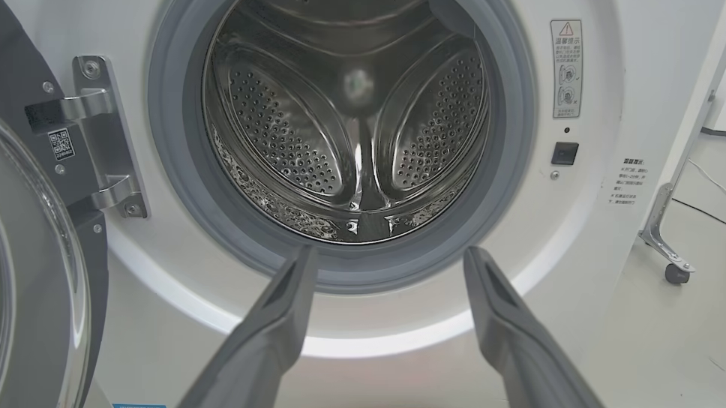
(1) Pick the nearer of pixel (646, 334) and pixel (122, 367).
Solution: Pixel (122, 367).
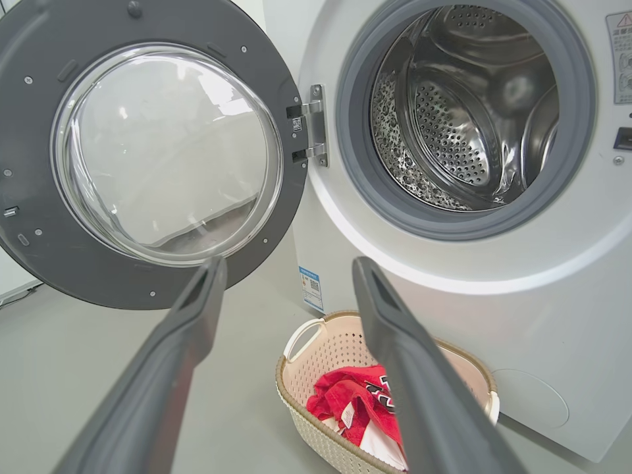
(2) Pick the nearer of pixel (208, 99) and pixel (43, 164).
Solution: Pixel (43, 164).
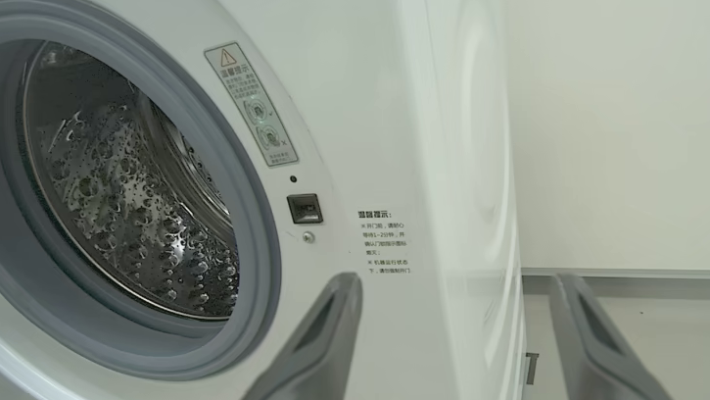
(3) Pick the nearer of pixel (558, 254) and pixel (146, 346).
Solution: Pixel (146, 346).
